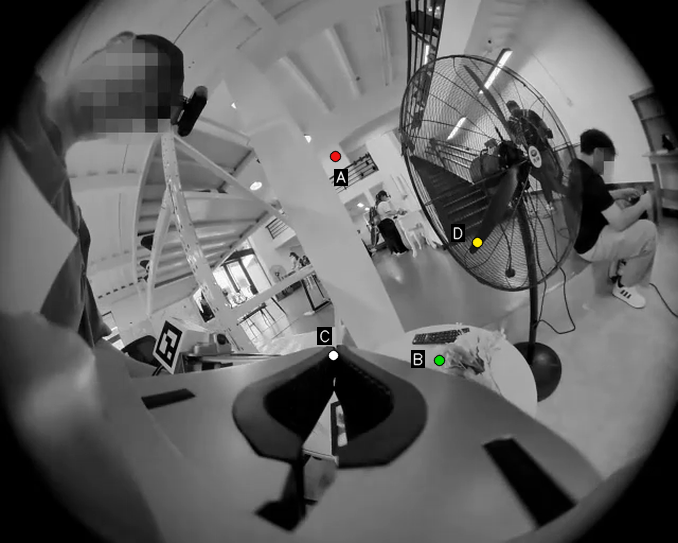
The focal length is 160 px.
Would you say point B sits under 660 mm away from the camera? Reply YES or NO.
YES

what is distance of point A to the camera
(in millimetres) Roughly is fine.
Approx. 5322 mm

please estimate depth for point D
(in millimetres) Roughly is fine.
Approx. 340 mm

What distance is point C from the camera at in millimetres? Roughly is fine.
Approx. 96 mm

